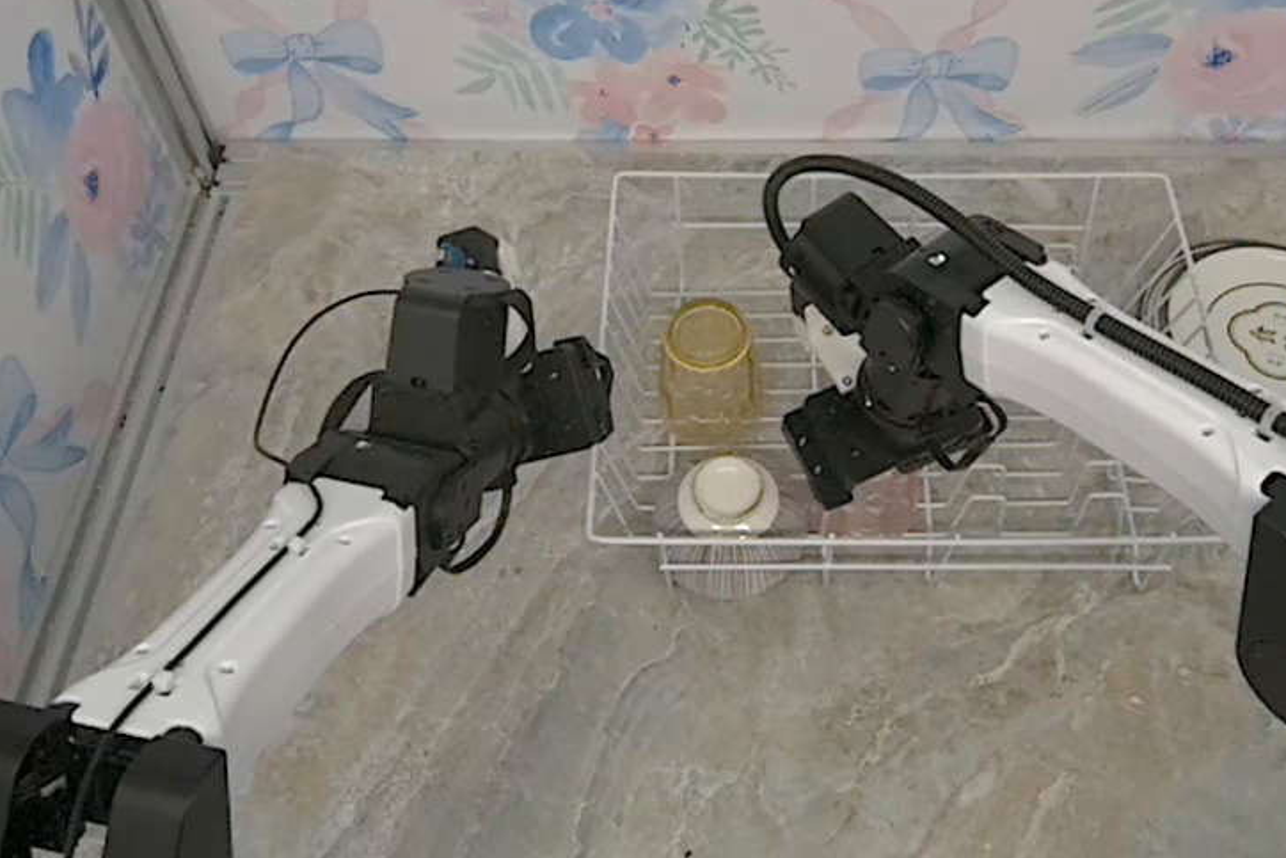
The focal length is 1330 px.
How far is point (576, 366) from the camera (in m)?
0.799
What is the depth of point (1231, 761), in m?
0.883
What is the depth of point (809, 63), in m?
1.195
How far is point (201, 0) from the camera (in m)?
1.139
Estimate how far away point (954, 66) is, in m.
1.203
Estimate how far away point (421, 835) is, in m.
0.847
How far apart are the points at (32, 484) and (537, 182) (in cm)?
47.0
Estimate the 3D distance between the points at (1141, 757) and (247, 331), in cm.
76.7
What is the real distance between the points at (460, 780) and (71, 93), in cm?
62.6
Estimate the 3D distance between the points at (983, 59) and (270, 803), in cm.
82.1
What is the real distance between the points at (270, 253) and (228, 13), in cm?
21.1
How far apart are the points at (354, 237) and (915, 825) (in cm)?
67.5
